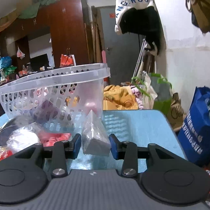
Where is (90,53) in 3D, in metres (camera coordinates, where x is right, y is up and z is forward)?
(-0.284, 1.059, 2.329)

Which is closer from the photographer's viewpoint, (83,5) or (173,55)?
(173,55)

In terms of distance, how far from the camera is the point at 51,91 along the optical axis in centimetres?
19.1

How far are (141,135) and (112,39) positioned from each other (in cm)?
257.2

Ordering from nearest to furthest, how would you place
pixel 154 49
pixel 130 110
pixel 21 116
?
pixel 21 116 < pixel 130 110 < pixel 154 49

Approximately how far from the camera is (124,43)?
2347 mm

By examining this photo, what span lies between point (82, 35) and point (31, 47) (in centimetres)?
170.5

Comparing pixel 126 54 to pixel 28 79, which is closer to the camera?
pixel 28 79

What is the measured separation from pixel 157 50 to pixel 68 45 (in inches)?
70.06

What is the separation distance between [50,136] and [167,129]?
23.3 centimetres

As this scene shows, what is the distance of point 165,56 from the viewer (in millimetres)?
1016

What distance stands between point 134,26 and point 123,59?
1506mm

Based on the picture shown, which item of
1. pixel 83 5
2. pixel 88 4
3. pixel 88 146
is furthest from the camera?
pixel 88 4

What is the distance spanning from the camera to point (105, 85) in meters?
2.579

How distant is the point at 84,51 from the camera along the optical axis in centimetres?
221.0

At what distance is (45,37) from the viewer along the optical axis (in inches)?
98.06

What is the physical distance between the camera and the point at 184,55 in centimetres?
66.7

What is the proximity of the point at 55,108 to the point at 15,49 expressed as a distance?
3.368 meters

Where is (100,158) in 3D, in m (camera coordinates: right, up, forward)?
(-0.006, -0.086, 0.178)

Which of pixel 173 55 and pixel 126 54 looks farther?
pixel 126 54

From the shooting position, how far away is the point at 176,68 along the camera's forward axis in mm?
832

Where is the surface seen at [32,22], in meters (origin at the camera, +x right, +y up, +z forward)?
(-1.654, 1.984, 1.944)

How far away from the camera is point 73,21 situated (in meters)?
1.942
